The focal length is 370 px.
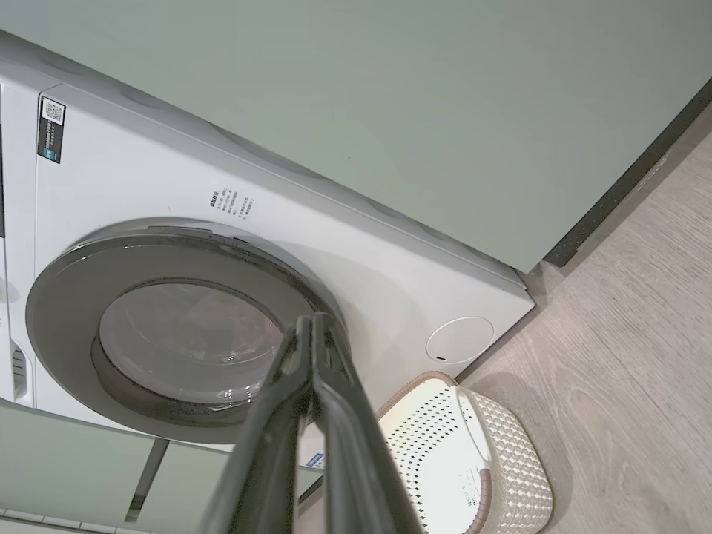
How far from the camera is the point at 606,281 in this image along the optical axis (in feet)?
1.781

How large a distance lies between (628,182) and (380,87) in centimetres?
36.7

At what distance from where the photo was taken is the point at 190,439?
648mm

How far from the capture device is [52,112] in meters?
0.340

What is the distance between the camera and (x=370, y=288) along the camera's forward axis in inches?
20.55

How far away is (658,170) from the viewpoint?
537 millimetres

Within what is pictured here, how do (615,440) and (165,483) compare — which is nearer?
(615,440)

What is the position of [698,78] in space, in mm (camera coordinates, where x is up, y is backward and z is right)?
(210, -429, 380)

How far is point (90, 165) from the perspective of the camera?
369 millimetres

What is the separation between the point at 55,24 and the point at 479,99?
0.426 m

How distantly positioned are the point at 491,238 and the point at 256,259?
0.311 meters

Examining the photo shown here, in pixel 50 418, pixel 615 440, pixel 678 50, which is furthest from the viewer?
pixel 50 418

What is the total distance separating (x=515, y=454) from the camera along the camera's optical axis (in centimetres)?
48.1

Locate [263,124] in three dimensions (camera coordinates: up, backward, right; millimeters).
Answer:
(151, -373, -97)

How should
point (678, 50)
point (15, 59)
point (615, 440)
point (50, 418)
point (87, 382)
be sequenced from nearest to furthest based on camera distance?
point (15, 59) → point (678, 50) → point (615, 440) → point (87, 382) → point (50, 418)

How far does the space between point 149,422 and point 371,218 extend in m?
0.537

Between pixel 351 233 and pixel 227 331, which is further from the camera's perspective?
pixel 227 331

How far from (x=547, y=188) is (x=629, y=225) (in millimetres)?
163

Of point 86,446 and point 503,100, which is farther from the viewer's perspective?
point 86,446

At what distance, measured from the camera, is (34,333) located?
18.19 inches

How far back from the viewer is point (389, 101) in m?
0.384

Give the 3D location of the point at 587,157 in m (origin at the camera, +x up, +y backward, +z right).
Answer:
(0.131, -0.463, 0.275)

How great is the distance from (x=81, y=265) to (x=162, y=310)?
0.137 meters
